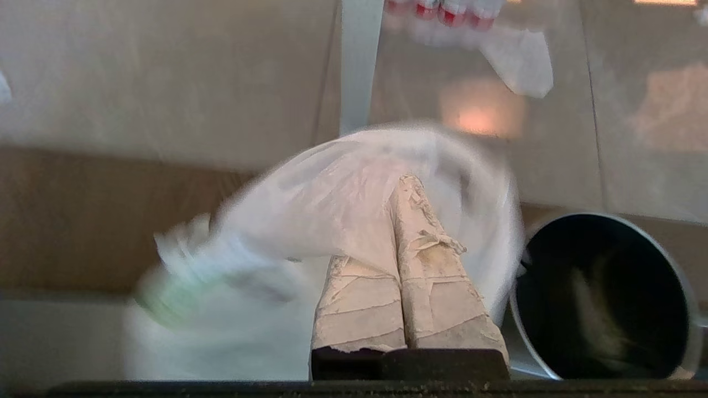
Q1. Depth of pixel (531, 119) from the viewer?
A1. 78.6 centimeters

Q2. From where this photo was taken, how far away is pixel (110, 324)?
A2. 38.4 centimeters

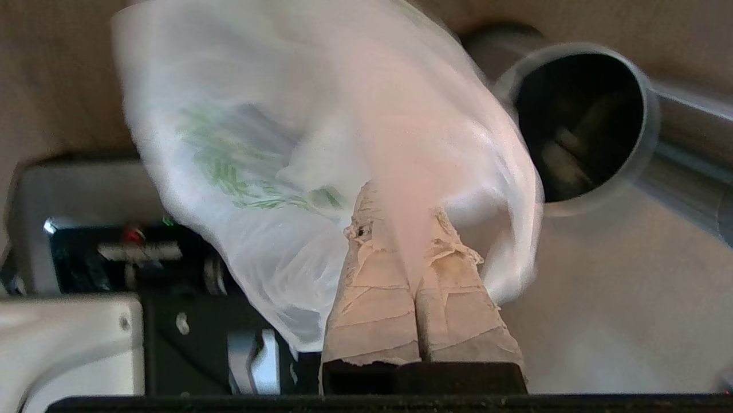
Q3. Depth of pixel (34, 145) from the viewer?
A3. 75.1 centimeters

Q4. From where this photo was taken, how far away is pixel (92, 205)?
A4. 52.9 centimeters

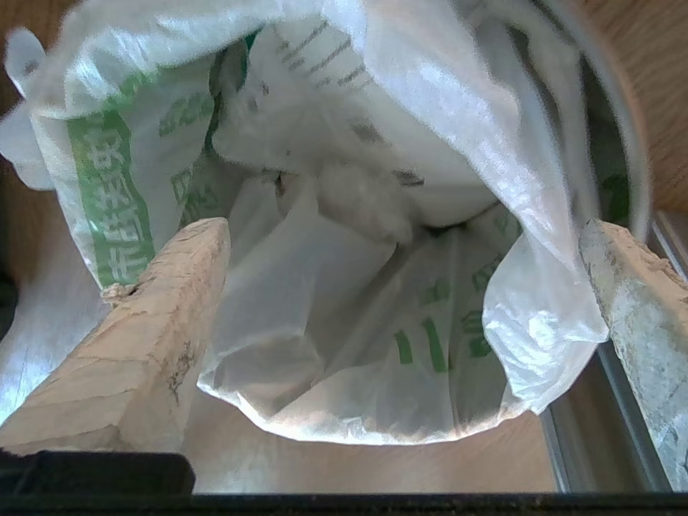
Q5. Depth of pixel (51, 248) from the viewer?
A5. 64.9 centimeters

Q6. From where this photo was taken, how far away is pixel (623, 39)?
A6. 36.2 centimeters

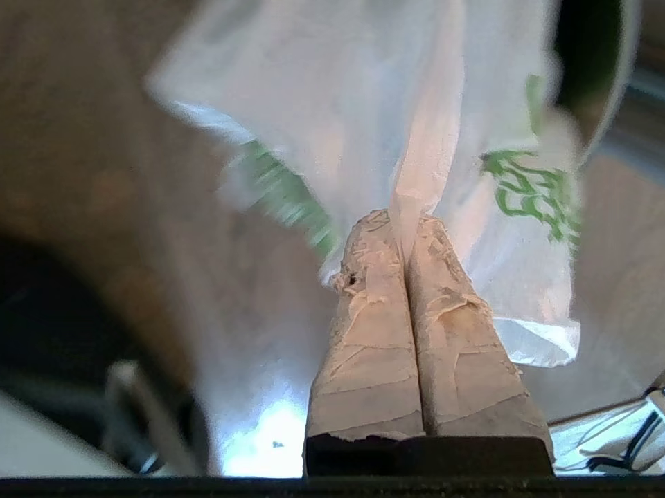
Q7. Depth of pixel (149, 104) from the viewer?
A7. 49.3 centimeters

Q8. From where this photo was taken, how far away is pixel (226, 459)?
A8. 92.3 centimeters

